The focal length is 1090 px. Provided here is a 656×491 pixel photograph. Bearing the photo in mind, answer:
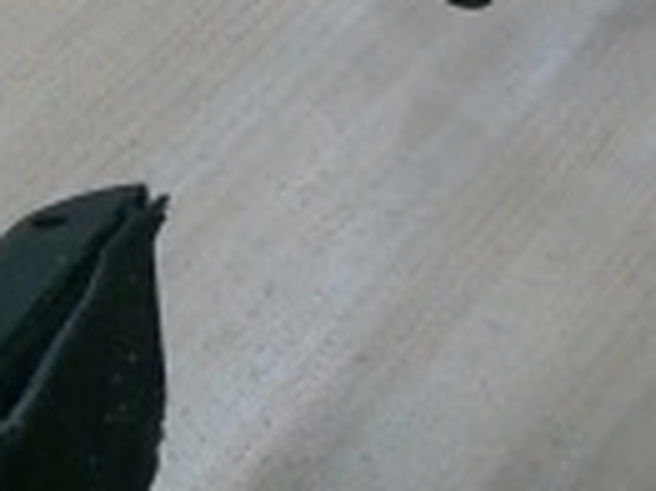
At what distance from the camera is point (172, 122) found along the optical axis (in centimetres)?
15.5

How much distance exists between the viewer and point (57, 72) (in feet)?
0.526

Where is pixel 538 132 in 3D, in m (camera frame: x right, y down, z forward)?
(0.029, -0.016, 0.149)

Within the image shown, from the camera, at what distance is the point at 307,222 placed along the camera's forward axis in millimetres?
146

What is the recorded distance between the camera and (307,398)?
0.443ft

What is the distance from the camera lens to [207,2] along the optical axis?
6.46 inches

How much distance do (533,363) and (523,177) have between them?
0.027 metres

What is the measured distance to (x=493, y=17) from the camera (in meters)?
0.158

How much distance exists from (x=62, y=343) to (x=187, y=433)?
0.195ft

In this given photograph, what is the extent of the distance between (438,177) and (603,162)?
0.023 m

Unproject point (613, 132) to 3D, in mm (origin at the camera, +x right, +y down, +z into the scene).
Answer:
(40, -16, 148)

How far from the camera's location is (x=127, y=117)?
0.156m

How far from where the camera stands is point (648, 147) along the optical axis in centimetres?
14.6

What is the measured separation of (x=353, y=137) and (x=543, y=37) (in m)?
0.032

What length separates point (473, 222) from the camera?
0.471 ft

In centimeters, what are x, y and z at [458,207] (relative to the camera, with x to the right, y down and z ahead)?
(1.8, -0.5, 14.5)
